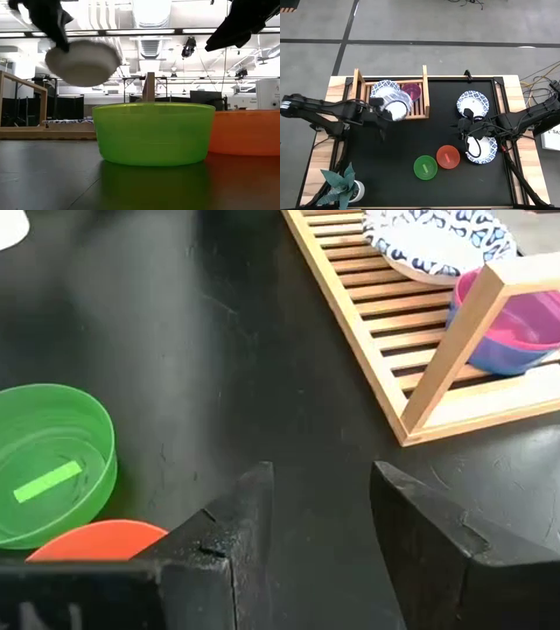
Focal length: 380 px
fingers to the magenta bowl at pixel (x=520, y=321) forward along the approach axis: 12.6 in.
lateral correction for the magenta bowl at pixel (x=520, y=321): 9.1 in right.
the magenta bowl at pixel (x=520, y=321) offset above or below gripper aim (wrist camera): 0.6 in up.
